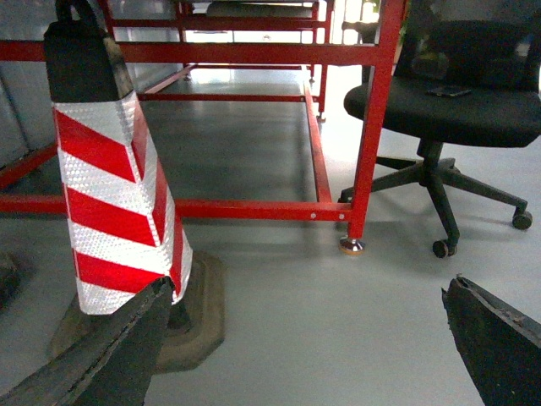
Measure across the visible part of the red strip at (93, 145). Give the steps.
Actual size ≈ 5.3 cm
Edge pixels: (86, 161), (100, 134)
Apparent size = √((100 - 86)² + (161 - 134)²) = 30 px
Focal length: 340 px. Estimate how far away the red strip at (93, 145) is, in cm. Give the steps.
Distance = focal length × actual size / apparent size = 340 × 5.3 / 30 = 60.1 cm
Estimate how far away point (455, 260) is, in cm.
100.4
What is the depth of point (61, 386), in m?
0.064
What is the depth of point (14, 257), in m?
1.003
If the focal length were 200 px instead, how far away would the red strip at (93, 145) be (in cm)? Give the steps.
Distance = focal length × actual size / apparent size = 200 × 5.3 / 30 = 35.3 cm
